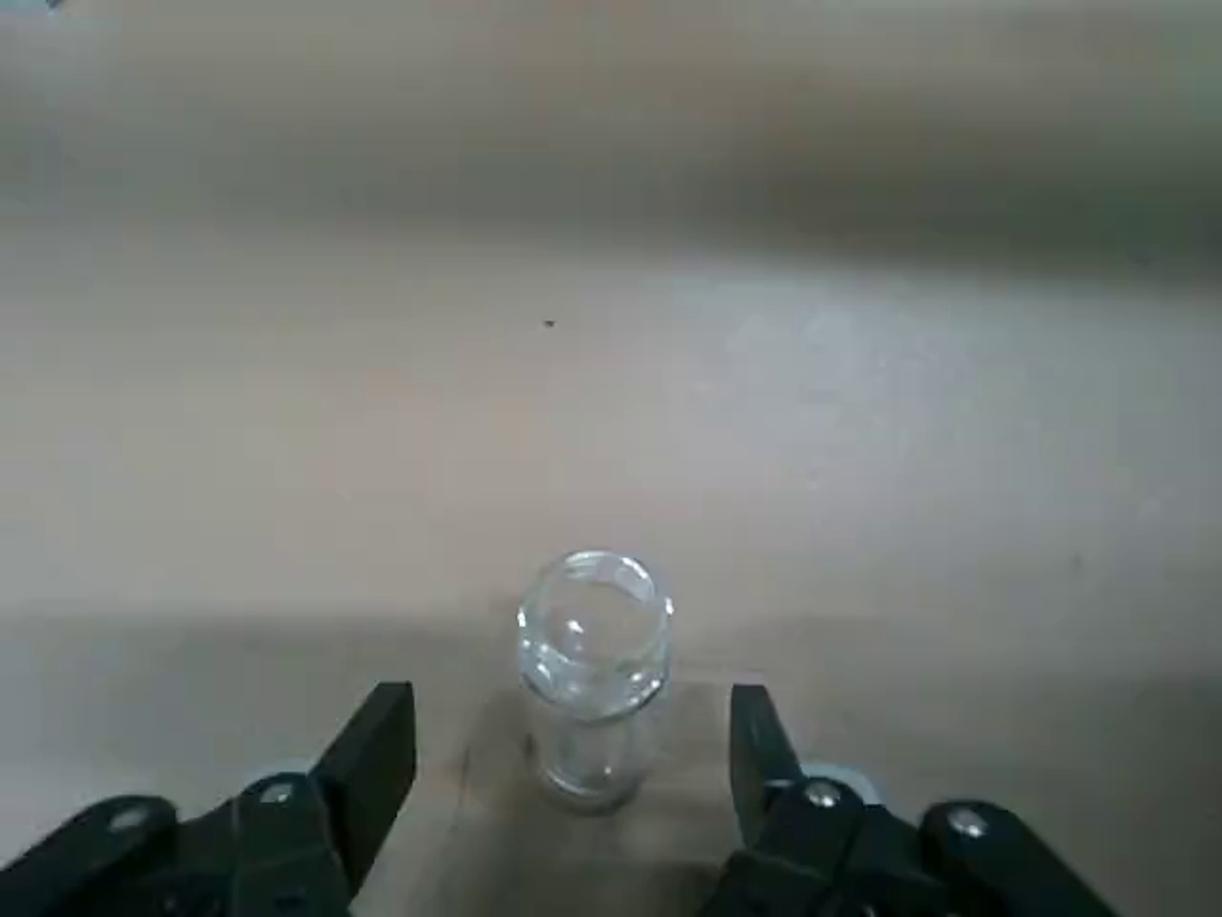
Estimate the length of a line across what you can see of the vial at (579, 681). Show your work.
True size: about 2.4 cm
Edge pixels: (522, 681), (667, 681)
Size in the image = 667 - 522 = 145 px
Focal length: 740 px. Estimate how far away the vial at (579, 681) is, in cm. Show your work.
Depth = focal length * true size / size in the image = 740 * 2.4 / 145 = 12.2 cm
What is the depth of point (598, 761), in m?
0.166
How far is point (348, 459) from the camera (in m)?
0.214
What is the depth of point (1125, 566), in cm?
20.0
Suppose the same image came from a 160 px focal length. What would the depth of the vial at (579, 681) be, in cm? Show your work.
Depth = focal length * true size / size in the image = 160 * 2.4 / 145 = 2.6 cm
